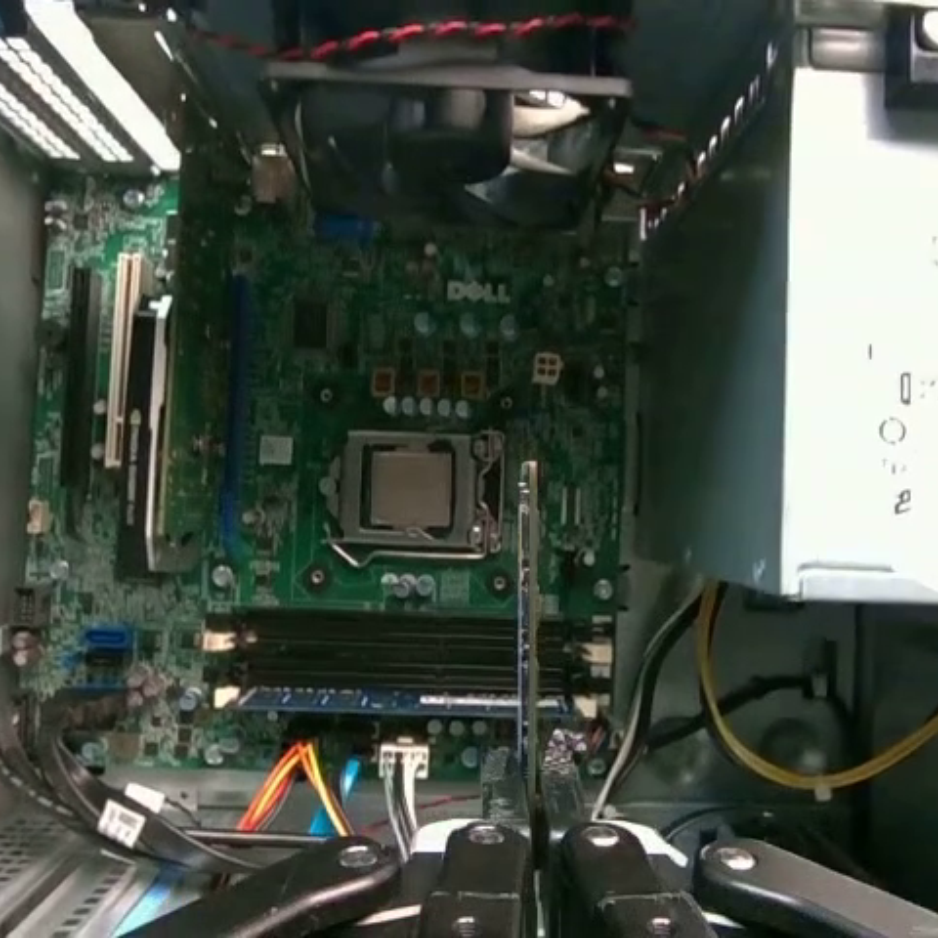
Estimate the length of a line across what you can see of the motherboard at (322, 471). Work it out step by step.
Real span ≈ 24.5 cm
Edges: (34, 445), (623, 500)
Span in pixels = √((623 - 34)² + (500 - 445)²) = 592 px
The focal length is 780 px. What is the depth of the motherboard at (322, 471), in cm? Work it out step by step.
Distance from the camera = focal length × real span / span in pixels = 780 × 24.5 / 592 = 32.3 cm
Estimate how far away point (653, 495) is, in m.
0.31
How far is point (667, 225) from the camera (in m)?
0.30
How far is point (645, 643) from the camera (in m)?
0.33
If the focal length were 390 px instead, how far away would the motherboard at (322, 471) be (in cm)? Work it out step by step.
Distance from the camera = focal length × real span / span in pixels = 390 × 24.5 / 592 = 16.1 cm
